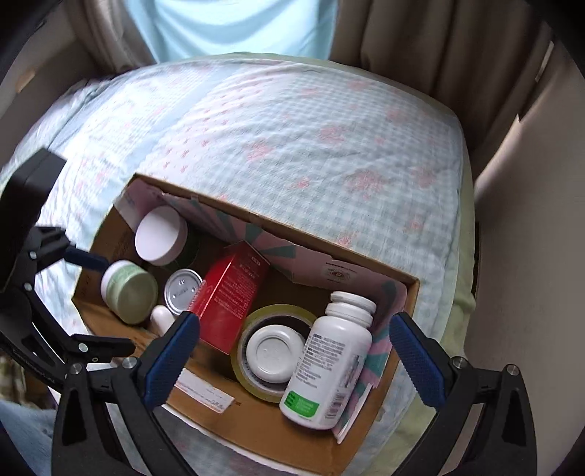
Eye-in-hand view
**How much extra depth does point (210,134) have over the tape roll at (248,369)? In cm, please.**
~16.2 centimeters

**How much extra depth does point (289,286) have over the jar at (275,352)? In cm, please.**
~6.3 centimeters

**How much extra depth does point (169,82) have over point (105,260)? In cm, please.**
~28.7 centimeters

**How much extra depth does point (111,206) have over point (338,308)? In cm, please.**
~2.8 centimeters

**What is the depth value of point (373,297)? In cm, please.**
~20.8 centimeters

